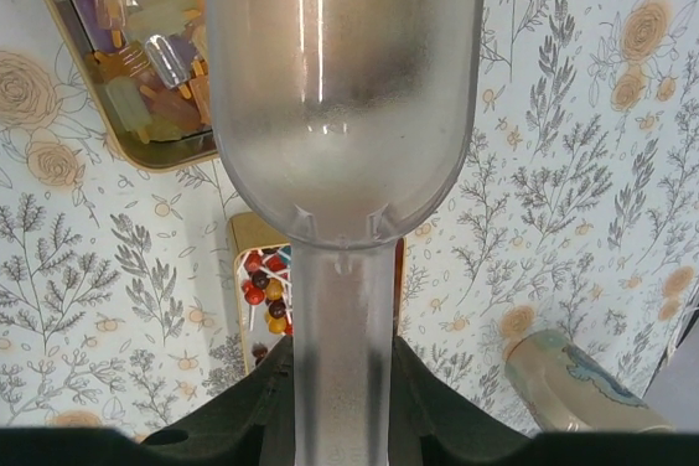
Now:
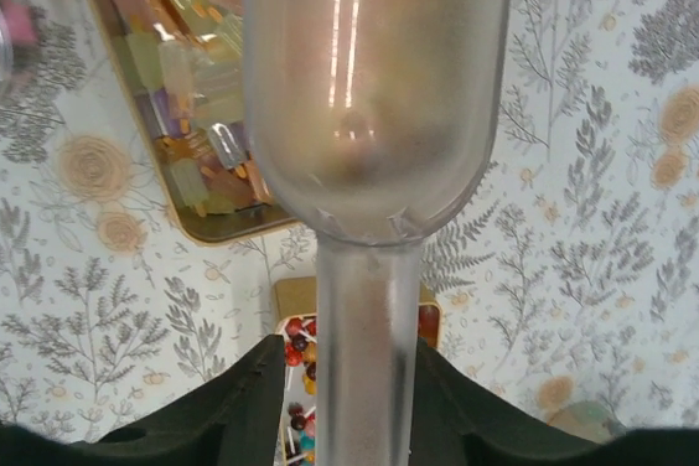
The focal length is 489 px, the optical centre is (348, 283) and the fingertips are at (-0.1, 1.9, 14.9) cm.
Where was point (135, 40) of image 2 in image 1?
out of view
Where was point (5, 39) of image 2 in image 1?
out of view
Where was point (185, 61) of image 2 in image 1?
out of view
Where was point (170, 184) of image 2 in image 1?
[107, 107]
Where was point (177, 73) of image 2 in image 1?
out of view
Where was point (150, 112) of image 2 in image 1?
[75, 21]
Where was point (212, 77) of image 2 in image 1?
out of view
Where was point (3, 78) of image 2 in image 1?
out of view
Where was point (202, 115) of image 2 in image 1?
[136, 25]
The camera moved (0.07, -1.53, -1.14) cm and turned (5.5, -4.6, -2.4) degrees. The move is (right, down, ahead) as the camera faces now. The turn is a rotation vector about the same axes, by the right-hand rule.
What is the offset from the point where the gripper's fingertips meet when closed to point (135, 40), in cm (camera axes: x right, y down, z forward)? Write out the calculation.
Same point in image 1: out of view, so can't triangulate
Depth by eye ≈ 25.3 cm
Right of the camera ≈ -11.2 cm
Down from the camera ≈ -12.8 cm
From the fingertips = (right, down, depth) - fingertips = (-11.2, -12.8, 25.3) - (-0.1, 1.9, 14.9) = (-11.1, -14.7, 10.4) cm
Between the fingers? no
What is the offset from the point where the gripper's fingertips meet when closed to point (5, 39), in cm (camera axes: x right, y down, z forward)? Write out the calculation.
Same point in image 1: out of view, so can't triangulate
Depth by eye ≈ 24.1 cm
Right of the camera ≈ -17.2 cm
Down from the camera ≈ -12.2 cm
From the fingertips = (right, down, depth) - fingertips = (-17.2, -12.2, 24.1) - (-0.1, 1.9, 14.9) = (-17.1, -14.1, 9.2) cm
Between the fingers? no
